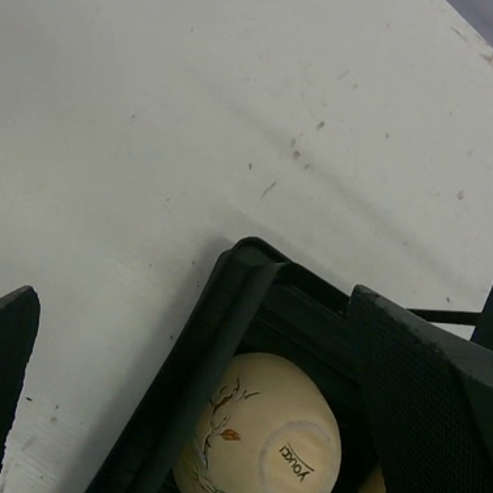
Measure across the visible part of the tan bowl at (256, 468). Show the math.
Physical span ≈ 8.6 cm
Edge pixels: (201, 416), (333, 482)
Span in the image = √((333 - 201)² + (482 - 416)²) = 148 px
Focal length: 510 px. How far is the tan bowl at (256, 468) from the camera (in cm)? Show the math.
Depth = focal length × physical span / span in the image = 510 × 8.6 / 148 = 29.6 cm
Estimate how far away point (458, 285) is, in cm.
48.4
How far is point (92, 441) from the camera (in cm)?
36.8
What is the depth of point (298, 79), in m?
0.448
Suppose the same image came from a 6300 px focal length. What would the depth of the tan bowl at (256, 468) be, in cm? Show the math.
Depth = focal length × physical span / span in the image = 6300 × 8.6 / 148 = 366.1 cm
